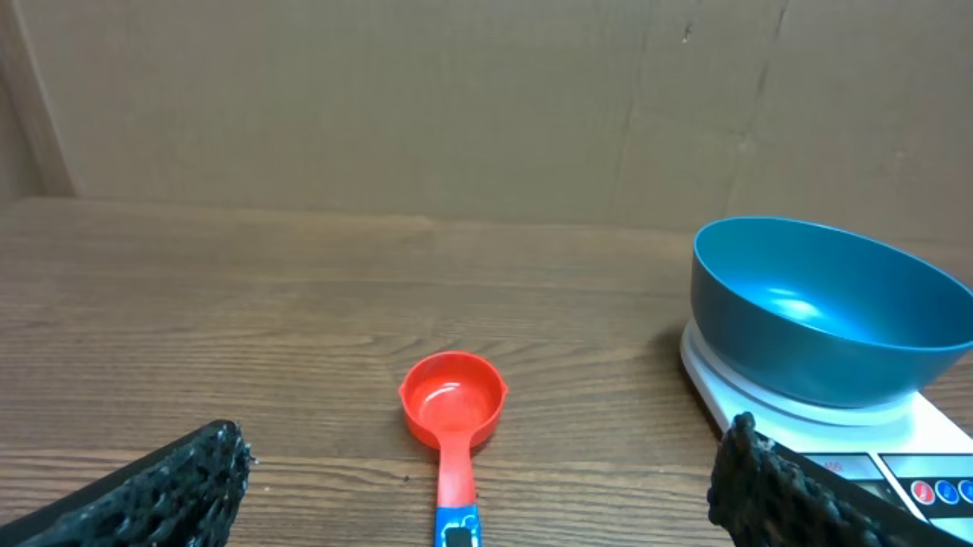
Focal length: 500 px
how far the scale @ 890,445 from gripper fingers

328 mm.

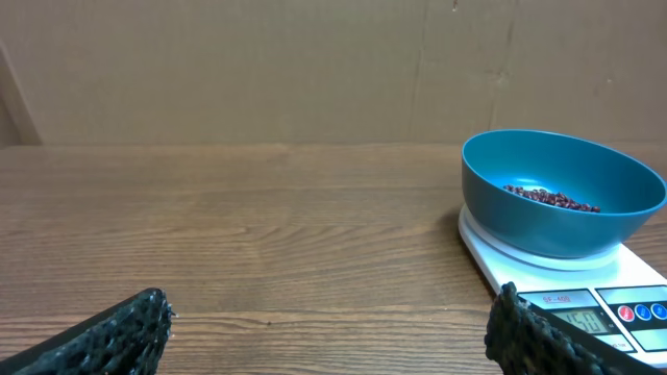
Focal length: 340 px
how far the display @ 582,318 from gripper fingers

269 mm.

